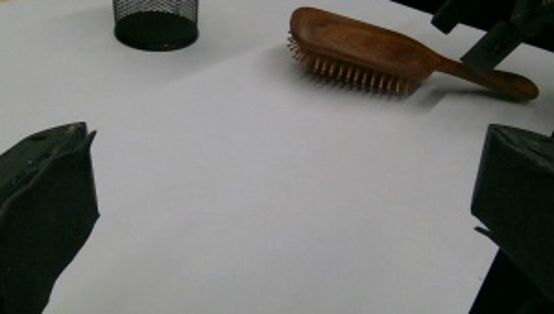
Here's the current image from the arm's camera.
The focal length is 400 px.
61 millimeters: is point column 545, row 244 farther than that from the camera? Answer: Yes.
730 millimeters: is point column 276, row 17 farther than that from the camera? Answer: No.
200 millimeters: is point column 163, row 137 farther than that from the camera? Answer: Yes.
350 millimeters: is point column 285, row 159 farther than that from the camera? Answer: No.
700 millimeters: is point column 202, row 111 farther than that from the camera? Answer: No.
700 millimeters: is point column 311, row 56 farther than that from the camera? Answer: No.
